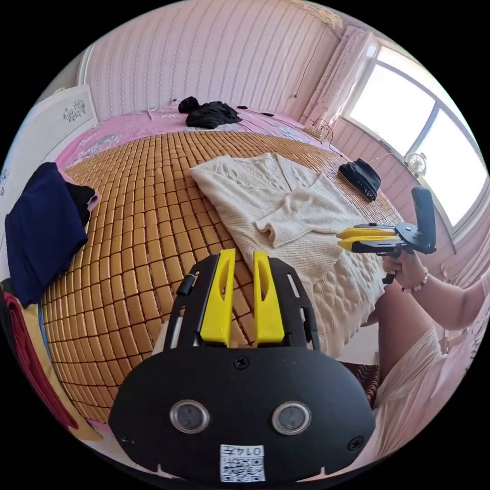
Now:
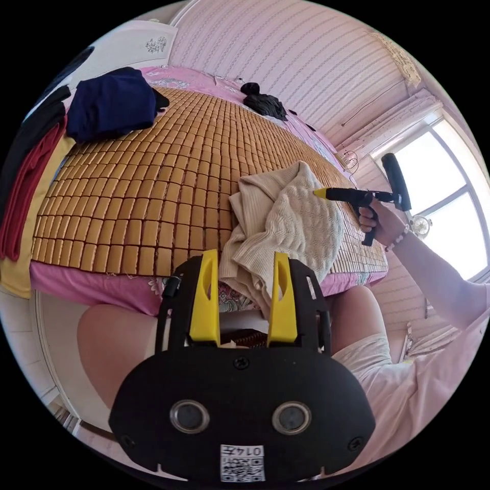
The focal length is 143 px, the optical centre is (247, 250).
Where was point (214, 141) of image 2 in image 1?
[170, 207]
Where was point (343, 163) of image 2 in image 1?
[317, 135]
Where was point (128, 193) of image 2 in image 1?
[117, 354]
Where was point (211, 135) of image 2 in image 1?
[162, 200]
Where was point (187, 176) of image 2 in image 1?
[160, 299]
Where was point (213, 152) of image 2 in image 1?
[173, 227]
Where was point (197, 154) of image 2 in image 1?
[156, 251]
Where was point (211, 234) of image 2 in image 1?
hidden
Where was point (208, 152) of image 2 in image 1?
[168, 237]
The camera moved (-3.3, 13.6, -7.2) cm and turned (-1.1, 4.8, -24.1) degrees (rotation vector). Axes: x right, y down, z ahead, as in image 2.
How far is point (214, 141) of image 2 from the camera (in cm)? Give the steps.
Match in image 1: (170, 207)
Lens distortion: too large to triangulate
Estimated depth: about 29.4 cm
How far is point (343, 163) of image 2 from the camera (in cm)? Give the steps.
Match in image 1: (317, 135)
Lens distortion: too large to triangulate
Estimated depth: about 105.4 cm
